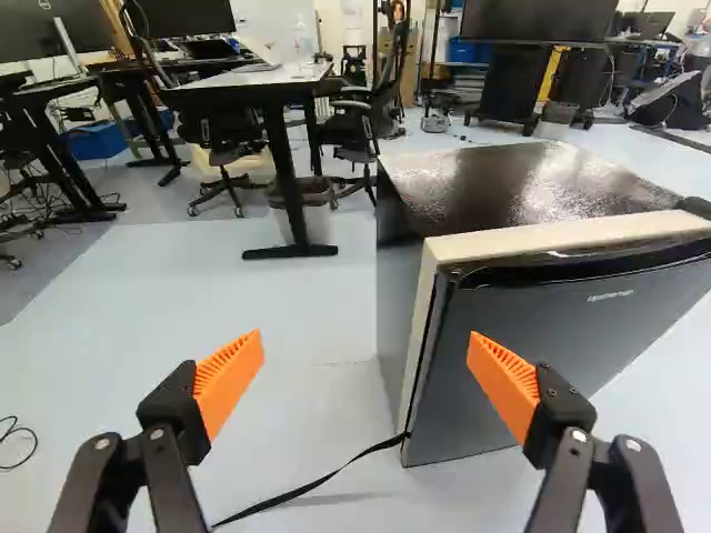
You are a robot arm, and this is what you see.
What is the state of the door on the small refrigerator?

Shut

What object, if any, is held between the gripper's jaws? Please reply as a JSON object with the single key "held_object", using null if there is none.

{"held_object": null}

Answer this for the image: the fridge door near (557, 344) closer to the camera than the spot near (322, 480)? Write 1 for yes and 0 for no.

1

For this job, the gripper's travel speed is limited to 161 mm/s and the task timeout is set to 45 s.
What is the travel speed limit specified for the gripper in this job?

The gripper's travel speed is limited to 161 mm/s.

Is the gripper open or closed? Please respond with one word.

Open

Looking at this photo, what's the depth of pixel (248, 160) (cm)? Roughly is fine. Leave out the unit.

241

